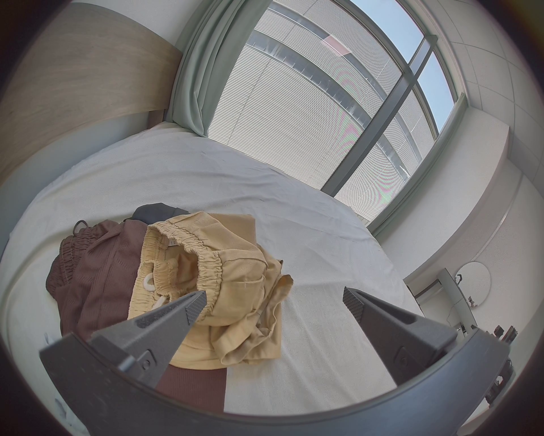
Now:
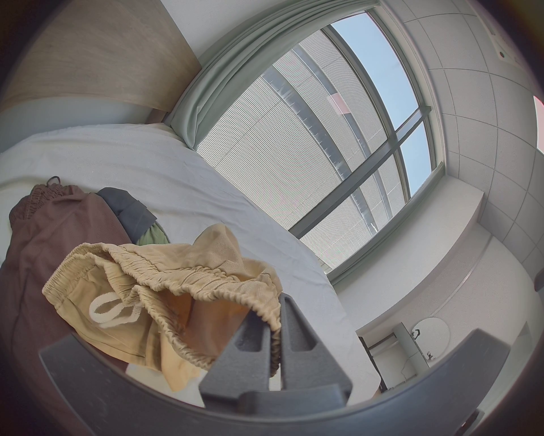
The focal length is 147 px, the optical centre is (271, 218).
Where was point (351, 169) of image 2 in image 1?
[369, 114]
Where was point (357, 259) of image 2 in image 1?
[394, 207]
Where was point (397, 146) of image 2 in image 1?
[414, 80]
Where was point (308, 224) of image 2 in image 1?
[339, 180]
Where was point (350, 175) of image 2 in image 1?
[371, 122]
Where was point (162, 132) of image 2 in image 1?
[168, 130]
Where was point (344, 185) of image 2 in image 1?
[367, 133]
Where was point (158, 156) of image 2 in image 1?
[175, 155]
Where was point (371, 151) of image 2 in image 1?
[384, 89]
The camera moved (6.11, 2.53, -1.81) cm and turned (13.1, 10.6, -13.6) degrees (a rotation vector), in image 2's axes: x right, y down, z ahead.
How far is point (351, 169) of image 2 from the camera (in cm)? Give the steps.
Match in image 1: (369, 114)
Lens distortion: too large to triangulate
Depth by eye ≈ 146.4 cm
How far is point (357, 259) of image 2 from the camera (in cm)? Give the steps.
Match in image 1: (394, 207)
Lens distortion: too large to triangulate
Depth by eye ≈ 182.2 cm
